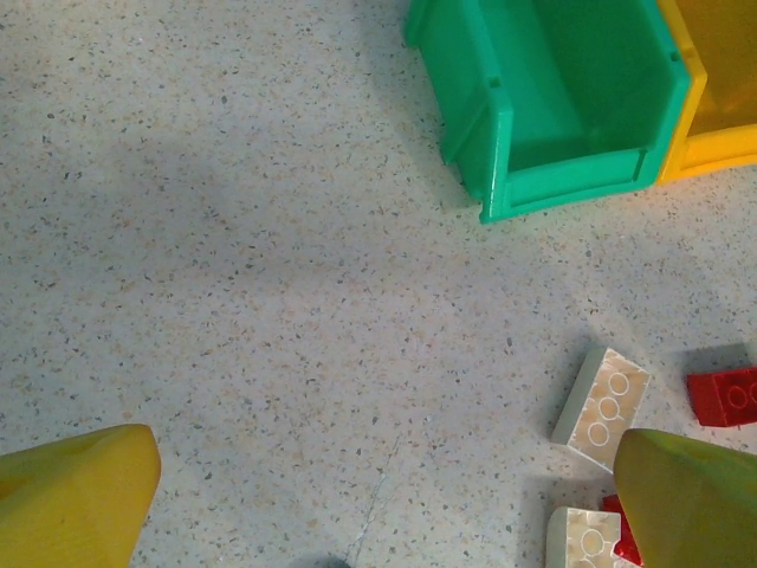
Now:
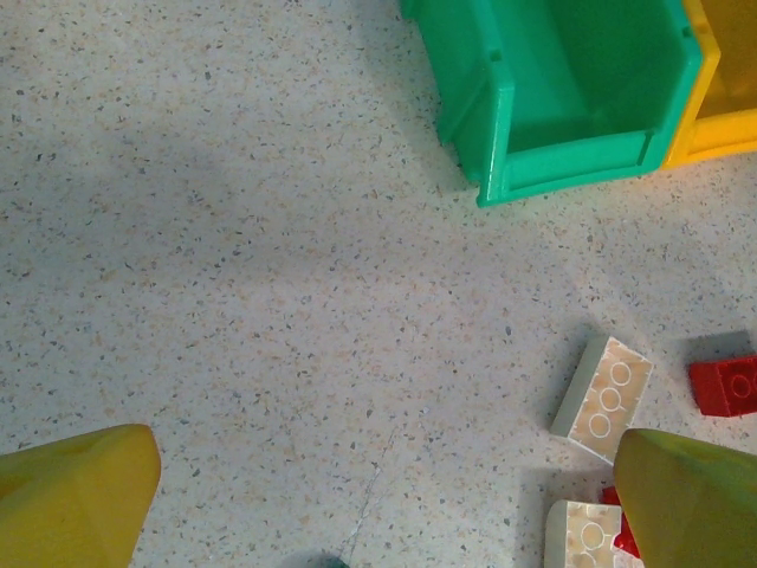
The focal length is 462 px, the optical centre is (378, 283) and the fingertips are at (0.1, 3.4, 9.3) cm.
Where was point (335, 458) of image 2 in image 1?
[341, 463]
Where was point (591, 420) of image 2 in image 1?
[589, 429]
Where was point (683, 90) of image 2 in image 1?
[673, 110]
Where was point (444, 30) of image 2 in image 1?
[446, 57]
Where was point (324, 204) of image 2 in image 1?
[333, 219]
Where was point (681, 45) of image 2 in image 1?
[670, 69]
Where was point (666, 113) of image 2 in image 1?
[658, 131]
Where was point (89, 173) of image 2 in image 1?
[112, 190]
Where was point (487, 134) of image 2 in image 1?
[488, 154]
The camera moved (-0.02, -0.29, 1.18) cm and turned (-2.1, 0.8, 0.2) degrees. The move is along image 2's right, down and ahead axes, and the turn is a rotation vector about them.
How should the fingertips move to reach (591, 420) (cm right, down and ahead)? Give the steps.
Same point in image 1: (589, 429)
Lens distortion: small, but the shift is too small to rely on once the turn is undone
Depth by eye: about 24.9 cm
Right of the camera: about 11.6 cm
Down from the camera: about 7.5 cm
From the fingertips = (right, down, depth) - fingertips = (11.6, 7.5, 24.9) - (0.1, 3.4, 9.3) = (11.5, 4.1, 15.6) cm
Between the fingers? no
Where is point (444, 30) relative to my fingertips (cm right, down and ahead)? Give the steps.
Same point in image 1: (446, 57)
Lens distortion: small
Without the rotation = (446, 57) rotated by (2.1, -0.8, -0.2) degrees = (440, 36)
Shift in y = 36 - 30 = 6 px, too small to triangulate
Depth by eye: about 26.4 cm
Right of the camera = (x - centre x) * depth / focal length = (444 - 378) * 26.4 / 462 = 3.8 cm
Down from the camera = (y - centre y) * depth / focal length = (30 - 283) * 26.4 / 462 = -14.5 cm
From the fingertips = (right, down, depth) - fingertips = (3.8, -14.5, 26.4) - (0.1, 3.4, 9.3) = (3.7, -17.9, 17.1) cm
Between the fingers? no
